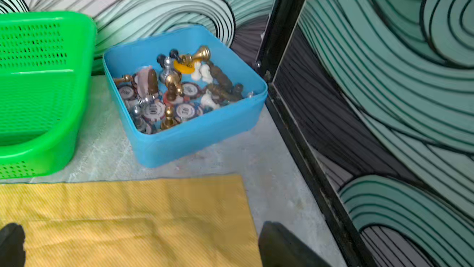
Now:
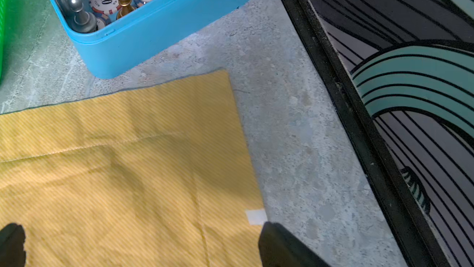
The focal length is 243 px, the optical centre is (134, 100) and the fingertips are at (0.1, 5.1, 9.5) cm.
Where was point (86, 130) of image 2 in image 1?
[134, 205]
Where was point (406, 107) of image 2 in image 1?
[380, 224]
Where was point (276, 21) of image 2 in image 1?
[274, 143]
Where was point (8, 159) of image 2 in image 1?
[72, 219]
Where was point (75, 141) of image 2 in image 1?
[125, 212]
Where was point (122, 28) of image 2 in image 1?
[169, 133]
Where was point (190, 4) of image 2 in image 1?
[216, 124]
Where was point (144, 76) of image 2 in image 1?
[178, 169]
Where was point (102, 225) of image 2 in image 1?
out of view
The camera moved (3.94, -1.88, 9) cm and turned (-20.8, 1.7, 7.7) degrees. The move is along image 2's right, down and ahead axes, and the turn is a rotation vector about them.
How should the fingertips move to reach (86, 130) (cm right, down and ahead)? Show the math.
Match in image 1: (134, 205)
Lens distortion: small
Without the rotation = (134, 205) rotated by (20.8, -1.7, -7.7) degrees = (134, 111)
Disparity in x = 134 - 86 = 48 px
Pixels from centre = 134 - 134 = 0 px
Depth = (focal length * move right - pixels from centre * move ahead) / disparity = (243 * 3.94 - 0 * 9) / 48 = (957.42 - 0) / 48 = 957.42 / 48 = 19.9 cm
Right of the camera ~ -3.9 cm
Down from the camera ~ 2.3 cm
Offset = (right, down, depth) - fingertips = (-3.9, 2.3, 19.9) - (0.1, 5.1, 9.5) = (-4.0, -2.8, 10.4) cm
Between the fingers? no
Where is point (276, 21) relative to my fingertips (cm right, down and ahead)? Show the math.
Match in image 1: (274, 143)
Lens distortion: small, but non-square pixels can throw off triangulation
Depth ~ 23.0 cm
Right of the camera ~ 13.4 cm
Down from the camera ~ -7.0 cm
Offset = (right, down, depth) - fingertips = (13.4, -7.0, 23.0) - (0.1, 5.1, 9.5) = (13.3, -12.1, 13.5) cm
Between the fingers? no
